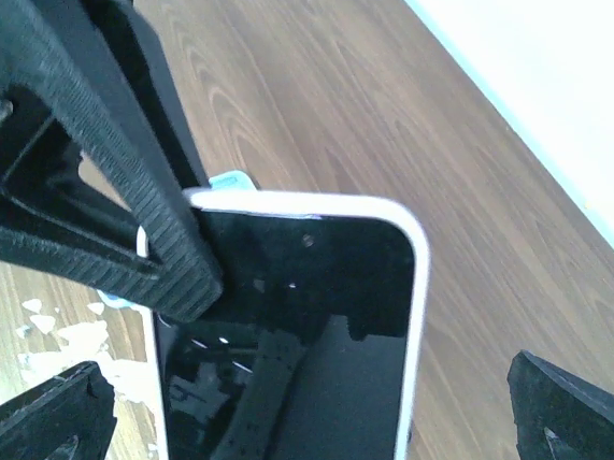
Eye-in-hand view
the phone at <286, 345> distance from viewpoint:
0.112 m
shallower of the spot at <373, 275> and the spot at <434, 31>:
the spot at <373, 275>
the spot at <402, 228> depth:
0.099 m
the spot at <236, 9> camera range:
0.498 m
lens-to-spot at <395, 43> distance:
0.511 m
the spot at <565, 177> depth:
0.455 m
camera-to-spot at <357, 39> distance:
0.505 m
